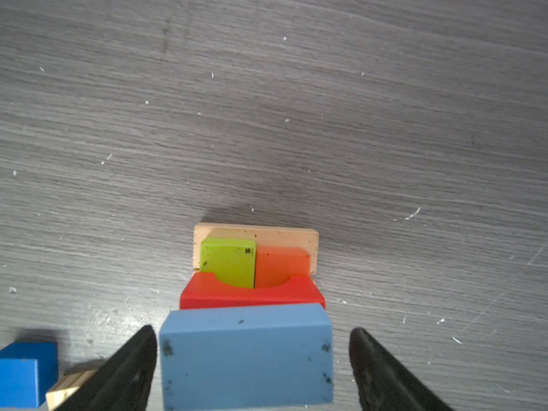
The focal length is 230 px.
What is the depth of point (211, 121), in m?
0.14
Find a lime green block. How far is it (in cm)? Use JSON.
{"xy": [228, 261], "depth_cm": 12.3}
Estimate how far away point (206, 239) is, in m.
0.13
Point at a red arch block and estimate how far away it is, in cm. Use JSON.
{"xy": [251, 295], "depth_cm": 10.0}
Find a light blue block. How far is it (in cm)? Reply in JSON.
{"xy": [247, 356], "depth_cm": 7.9}
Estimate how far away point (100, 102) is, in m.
0.14
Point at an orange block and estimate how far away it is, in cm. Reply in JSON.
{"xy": [280, 265], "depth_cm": 12.4}
